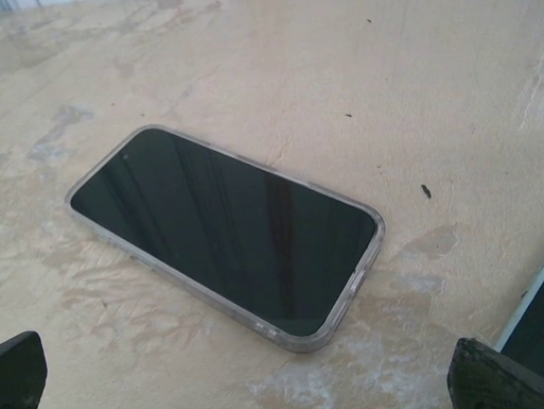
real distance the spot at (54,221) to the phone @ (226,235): 10.2 cm
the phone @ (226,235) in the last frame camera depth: 19.3 cm
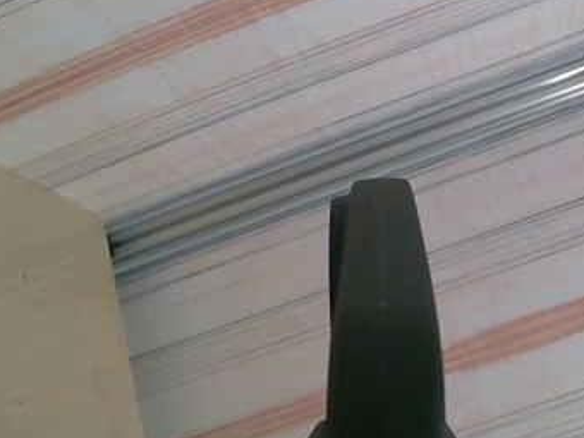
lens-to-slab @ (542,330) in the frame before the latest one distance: 15.4 cm
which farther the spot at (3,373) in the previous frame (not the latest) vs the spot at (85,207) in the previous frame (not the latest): the spot at (85,207) in the previous frame (not the latest)
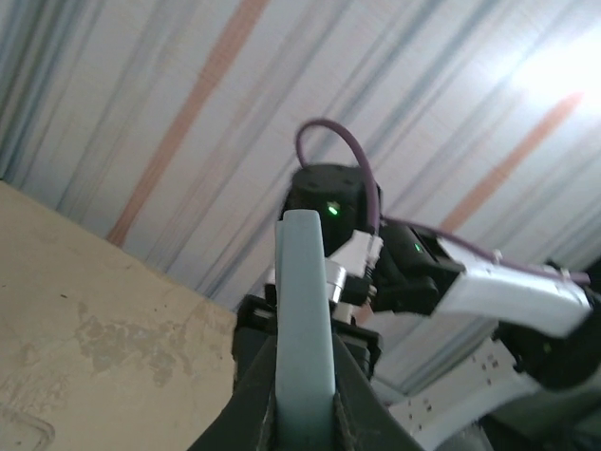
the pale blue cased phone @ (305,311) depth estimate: 8.3 cm
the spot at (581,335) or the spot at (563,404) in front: the spot at (581,335)
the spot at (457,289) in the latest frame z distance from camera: 33.7 cm
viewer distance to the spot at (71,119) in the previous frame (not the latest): 61.3 cm
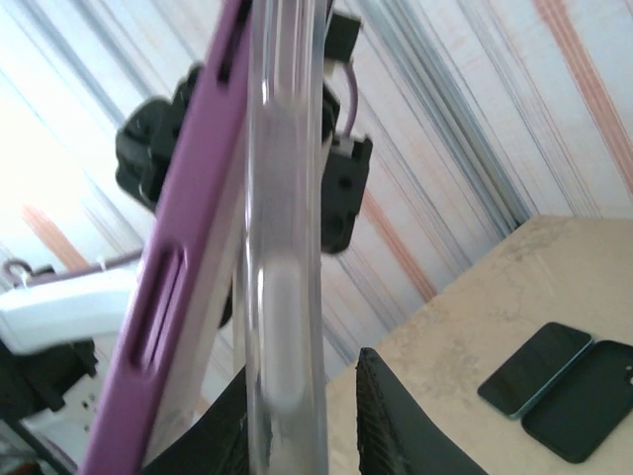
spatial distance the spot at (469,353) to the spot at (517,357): 8.7 cm
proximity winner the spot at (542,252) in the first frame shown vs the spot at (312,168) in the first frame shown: the spot at (542,252) in the first frame shown
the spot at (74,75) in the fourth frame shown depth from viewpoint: 68.6 cm
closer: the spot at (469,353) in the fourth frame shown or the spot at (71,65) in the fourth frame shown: the spot at (469,353) in the fourth frame shown
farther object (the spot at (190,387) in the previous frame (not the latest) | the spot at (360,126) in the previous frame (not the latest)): the spot at (360,126) in the previous frame (not the latest)
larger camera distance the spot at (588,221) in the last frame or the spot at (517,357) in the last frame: the spot at (588,221) in the last frame
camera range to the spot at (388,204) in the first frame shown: 21.1 cm
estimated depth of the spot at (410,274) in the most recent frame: 85.1 cm
